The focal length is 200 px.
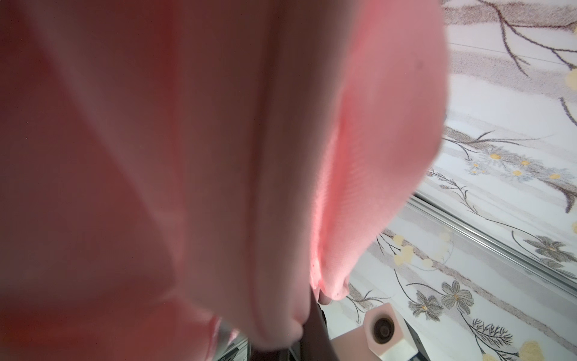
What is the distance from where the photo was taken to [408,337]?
0.16 meters

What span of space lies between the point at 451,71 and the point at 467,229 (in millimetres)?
620

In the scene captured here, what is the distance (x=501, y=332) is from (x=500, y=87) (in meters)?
0.72

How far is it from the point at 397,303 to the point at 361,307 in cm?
12.9

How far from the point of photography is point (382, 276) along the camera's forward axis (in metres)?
0.78

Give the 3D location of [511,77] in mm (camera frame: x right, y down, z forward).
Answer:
(346, -151, 320)

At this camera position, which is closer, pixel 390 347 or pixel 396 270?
pixel 390 347

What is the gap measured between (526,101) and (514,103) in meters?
0.01

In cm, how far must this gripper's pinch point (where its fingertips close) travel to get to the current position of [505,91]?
47.4

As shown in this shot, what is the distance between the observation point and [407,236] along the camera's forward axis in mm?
794

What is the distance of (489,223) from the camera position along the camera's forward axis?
2.169 ft

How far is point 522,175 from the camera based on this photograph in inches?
17.94

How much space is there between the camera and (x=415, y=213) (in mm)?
811

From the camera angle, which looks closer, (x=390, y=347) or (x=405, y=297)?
(x=390, y=347)

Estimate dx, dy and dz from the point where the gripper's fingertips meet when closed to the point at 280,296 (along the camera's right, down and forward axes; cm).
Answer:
(-0.4, -2.0, -4.0)

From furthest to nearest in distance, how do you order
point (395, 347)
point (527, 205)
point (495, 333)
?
1. point (495, 333)
2. point (527, 205)
3. point (395, 347)

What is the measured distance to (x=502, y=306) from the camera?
64.5 cm

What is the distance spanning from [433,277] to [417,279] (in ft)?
0.17

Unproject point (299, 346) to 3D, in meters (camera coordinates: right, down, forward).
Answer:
(0.002, 0.050, 0.065)

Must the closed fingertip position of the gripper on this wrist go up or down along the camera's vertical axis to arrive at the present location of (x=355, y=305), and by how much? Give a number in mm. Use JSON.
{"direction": "down", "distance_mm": 403}

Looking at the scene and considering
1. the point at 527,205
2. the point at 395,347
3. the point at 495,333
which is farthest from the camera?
the point at 495,333

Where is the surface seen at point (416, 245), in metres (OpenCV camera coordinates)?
(0.472, 0.241, 0.776)

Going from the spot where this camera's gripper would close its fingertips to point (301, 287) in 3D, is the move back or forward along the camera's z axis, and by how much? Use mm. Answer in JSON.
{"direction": "back", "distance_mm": 37}

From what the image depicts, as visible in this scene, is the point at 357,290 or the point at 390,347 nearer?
the point at 390,347

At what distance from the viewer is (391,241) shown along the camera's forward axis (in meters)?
0.81

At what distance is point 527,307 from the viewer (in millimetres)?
627

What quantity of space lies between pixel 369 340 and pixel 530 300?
858mm
